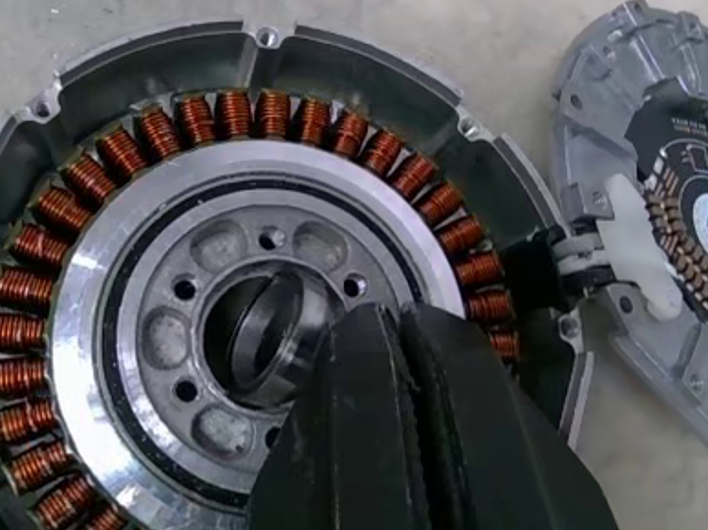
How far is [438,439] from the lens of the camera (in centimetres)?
6.6

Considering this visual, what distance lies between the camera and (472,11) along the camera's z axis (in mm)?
137

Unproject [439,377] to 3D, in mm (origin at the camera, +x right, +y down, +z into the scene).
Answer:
(9, 11, 73)

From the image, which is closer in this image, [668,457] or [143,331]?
[143,331]

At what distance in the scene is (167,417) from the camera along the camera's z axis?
8.9cm

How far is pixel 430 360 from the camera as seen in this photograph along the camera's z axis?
3.08 inches

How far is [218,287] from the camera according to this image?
3.76 inches

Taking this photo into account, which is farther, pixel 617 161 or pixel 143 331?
pixel 617 161

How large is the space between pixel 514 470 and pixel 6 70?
95 mm

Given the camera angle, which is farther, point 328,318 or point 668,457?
point 668,457

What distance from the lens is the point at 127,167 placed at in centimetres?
9.5

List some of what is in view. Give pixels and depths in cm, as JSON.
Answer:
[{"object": "motor housing", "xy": [96, 359], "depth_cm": 8.9}]

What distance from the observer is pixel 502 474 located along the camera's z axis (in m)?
0.061

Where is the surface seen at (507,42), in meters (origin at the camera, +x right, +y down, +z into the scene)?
(0.029, -0.042, 0.137)

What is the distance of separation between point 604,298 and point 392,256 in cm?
3.0

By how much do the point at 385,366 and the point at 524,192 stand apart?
0.040 m

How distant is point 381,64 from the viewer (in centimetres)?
10.5

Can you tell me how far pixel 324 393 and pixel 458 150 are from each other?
49mm
